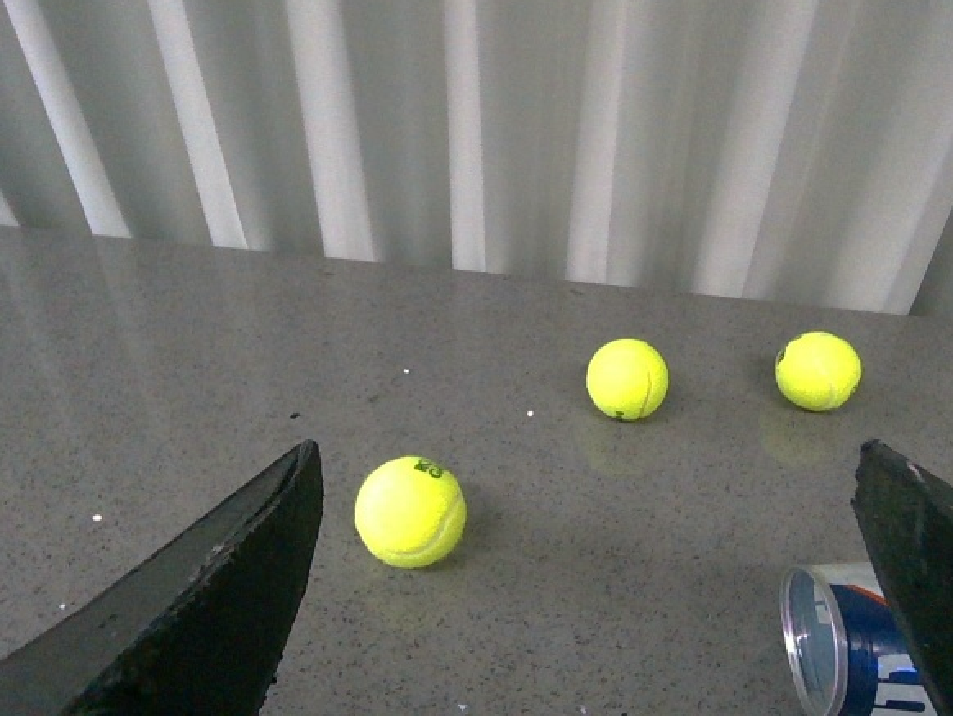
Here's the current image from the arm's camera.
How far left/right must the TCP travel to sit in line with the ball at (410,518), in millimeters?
74 mm left.
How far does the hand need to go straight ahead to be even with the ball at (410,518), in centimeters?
Roughly 19.6 cm.
